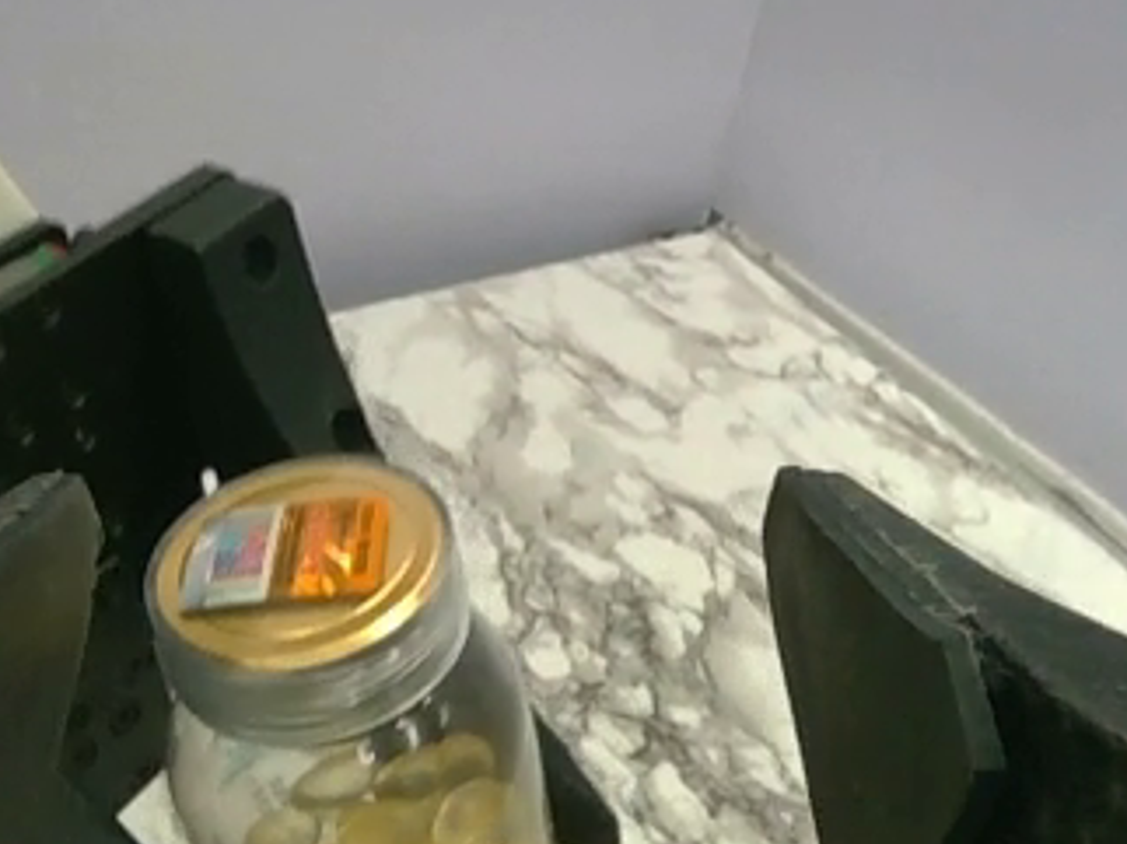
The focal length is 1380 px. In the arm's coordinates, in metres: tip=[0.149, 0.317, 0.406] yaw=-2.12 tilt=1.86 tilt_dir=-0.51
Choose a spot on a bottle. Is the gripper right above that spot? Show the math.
Bottle: pixel (358, 793)
Going straight down, the gripper lands at: (401, 659)
Offset right in the image: about -0.003 m
Offset up in the image: about -0.007 m
Image right, in the arm's axes = (cos(yaw), sin(yaw)) = (cos(-2.12), sin(-2.12)) = (-0.522, -0.853)
Image up, in the arm's axes = (-sin(yaw), cos(yaw)) = (0.853, -0.522)
Move = offset right * image right + offset up * image up = -0.003 * (-0.522, -0.853) + (-0.007) * (0.853, -0.522) = (-0.004, 0.006) m
Target = tip + move = (0.149, 0.317) + (-0.004, 0.006) = (0.145, 0.323) m
Distance to move = sqrt((-0.004)^2 + 0.006^2) = 0.007 m
Lined up (within 0.02 m)? 0.007 < 0.02, so yes
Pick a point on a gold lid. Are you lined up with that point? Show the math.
Gold lid: pixel (383, 523)
Going straight down, the gripper lands at: (401, 659)
Offset right in the image: about -0.003 m
Offset up in the image: about 0.019 m
Image right, in the arm's axes = (cos(yaw), sin(yaw)) = (cos(-2.12), sin(-2.12)) = (-0.522, -0.853)
Image up, in the arm's axes = (-sin(yaw), cos(yaw)) = (0.853, -0.522)
Move = offset right * image right + offset up * image up = -0.003 * (-0.522, -0.853) + 0.019 * (0.853, -0.522) = (0.018, -0.007) m
Target = tip + move = (0.149, 0.317) + (0.018, -0.007) = (0.167, 0.310) m
Distance to move = sqrt(0.018^2 + (-0.007)^2) = 0.019 m
Lined up (within 0.02 m)? 0.019 < 0.02, so yes
